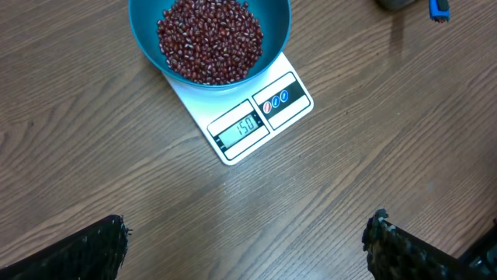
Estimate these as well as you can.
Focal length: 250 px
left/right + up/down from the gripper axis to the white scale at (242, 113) left 0.4 in, down 1.7 in
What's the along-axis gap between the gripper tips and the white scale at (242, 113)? ~9.6 in
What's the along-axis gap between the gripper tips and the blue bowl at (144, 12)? ~9.1 in
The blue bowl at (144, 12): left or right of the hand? left
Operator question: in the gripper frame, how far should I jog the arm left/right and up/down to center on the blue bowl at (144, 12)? left 4.5 in, up 3.1 in
